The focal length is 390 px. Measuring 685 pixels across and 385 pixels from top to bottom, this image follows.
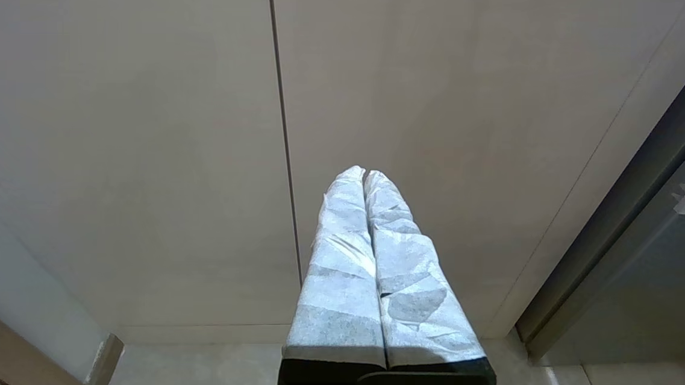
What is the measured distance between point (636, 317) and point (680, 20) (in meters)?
0.584

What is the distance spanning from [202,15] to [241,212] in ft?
1.102

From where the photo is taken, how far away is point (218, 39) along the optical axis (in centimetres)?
46.4

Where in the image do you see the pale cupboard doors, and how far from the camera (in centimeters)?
[425, 103], 53.5 centimeters

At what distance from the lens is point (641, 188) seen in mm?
635

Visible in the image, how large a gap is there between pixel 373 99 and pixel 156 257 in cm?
54.4

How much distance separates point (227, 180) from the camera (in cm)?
62.7

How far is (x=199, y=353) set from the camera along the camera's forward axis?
3.416 ft

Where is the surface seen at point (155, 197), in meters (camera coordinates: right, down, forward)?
(-0.317, 0.008, 0.648)

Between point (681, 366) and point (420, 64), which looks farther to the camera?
point (681, 366)

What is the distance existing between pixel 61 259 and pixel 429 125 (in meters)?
0.759

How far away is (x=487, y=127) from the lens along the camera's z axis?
56.5cm

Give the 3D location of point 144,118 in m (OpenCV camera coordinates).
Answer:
(-0.277, -0.104, 0.537)

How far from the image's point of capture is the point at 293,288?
2.836 feet

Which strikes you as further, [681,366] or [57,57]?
[681,366]

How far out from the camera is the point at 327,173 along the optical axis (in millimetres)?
618

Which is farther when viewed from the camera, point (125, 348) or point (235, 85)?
point (125, 348)

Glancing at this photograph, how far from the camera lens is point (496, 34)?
471 millimetres
